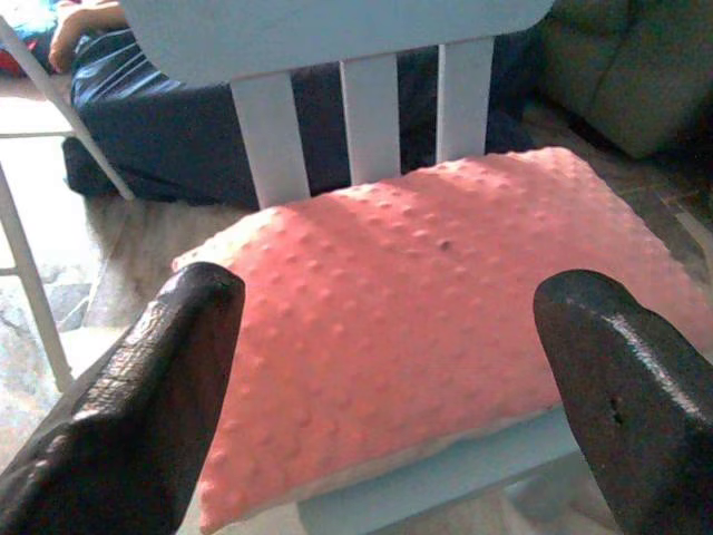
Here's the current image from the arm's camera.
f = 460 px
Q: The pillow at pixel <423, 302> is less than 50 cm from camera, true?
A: Yep.
